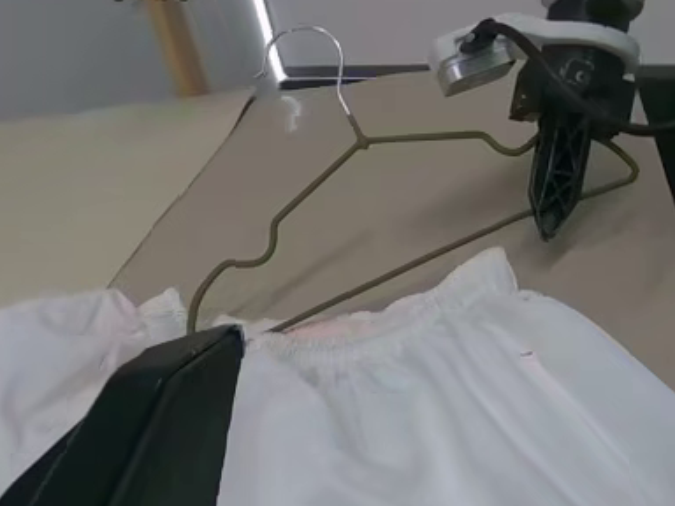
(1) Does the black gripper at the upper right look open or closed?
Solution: Closed
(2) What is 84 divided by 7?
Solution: 12
(3) Does the gathered waistband at pixel <405, 324> sit beyond the 9.7 inches mark from the camera? (yes/no)
Solution: Yes.
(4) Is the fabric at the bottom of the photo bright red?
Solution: No, the fabric is white.
(5) Which is further into the scene, the point at <443, 477> or the point at <586, 90>?
Solution: The point at <586, 90>.
(6) Out of the point at <517, 452> and the point at <69, 331>, which is closer in?
Solution: The point at <517, 452>.
(7) Need depth of the point at <394, 397> from the camera. No need to be exact. Write numbers in words.
Solution: Thirteen inches.
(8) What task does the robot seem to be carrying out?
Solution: Putting clothing on a hanger
